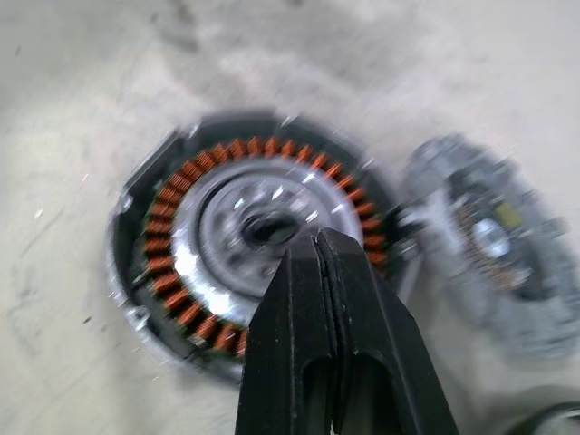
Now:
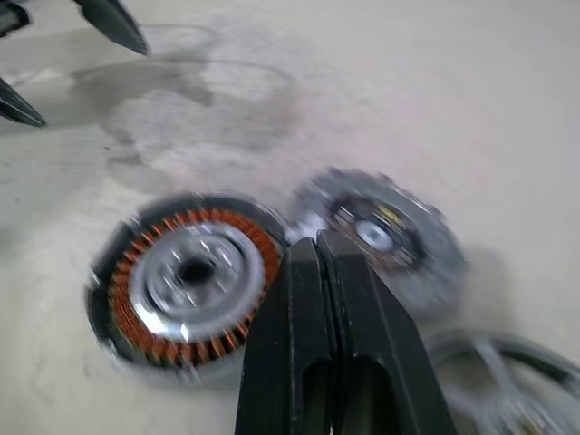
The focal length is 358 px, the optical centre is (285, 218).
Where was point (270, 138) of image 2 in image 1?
[367, 69]
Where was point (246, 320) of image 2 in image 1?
hidden
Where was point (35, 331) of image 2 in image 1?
[23, 246]
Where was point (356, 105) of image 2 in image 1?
[476, 61]
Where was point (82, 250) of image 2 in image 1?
[102, 149]
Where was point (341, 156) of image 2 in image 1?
[451, 121]
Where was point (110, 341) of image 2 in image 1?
[140, 305]
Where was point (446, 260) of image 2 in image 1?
[574, 298]
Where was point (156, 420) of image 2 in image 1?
[176, 415]
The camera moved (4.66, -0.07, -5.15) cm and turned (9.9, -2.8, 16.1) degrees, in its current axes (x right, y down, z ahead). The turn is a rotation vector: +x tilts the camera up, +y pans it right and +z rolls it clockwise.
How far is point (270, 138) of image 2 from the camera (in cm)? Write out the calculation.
In image 1: (367, 69)
Lens distortion: small
With the camera's turn undone = (367, 69) rotated by (-9.9, 2.8, -16.1) degrees = (346, 118)
Disparity in x = 346 − 270 = 76 px
Pixels from centre = 346 − 285 = 61 px
Depth = (focal length × move right − pixels from centre × move ahead) ÷ disparity = (358 × 4.66 − 61 × (-5.15)) ÷ 76 = (1668.28 − (-314.15)) ÷ 76 = 1982.43 ÷ 76 = 26.1 cm
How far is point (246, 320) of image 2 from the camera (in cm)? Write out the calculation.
In image 1: hidden, so can't triangulate
Depth by eye ≈ 15.2 cm
